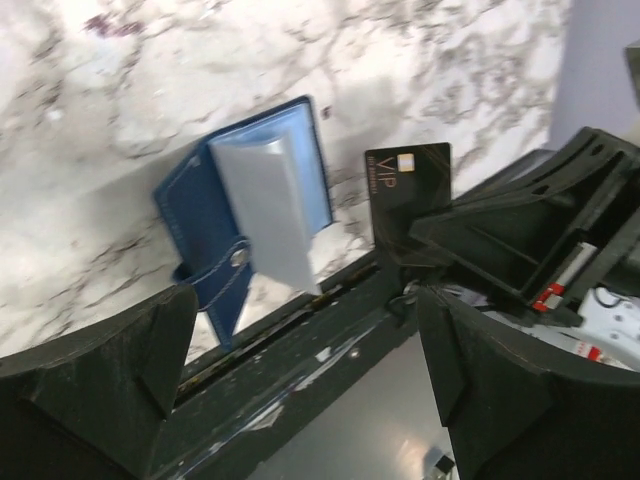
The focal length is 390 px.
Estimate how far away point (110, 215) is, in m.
0.210
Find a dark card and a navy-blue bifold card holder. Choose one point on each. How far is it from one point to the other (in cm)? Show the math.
Dark card: pixel (407, 177), depth ≈ 25.1 cm
Navy-blue bifold card holder: pixel (245, 204), depth ≈ 24.0 cm
Offset across the image ≈ 10.3 cm
Depth offset = 25.1 - 24.0 = 1.1 cm
Total distance = sqrt(offset across the image^2 + depth offset^2) = sqrt(10.3^2 + 1.1^2) = 10.4 cm
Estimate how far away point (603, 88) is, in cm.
55.0
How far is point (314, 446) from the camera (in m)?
0.418
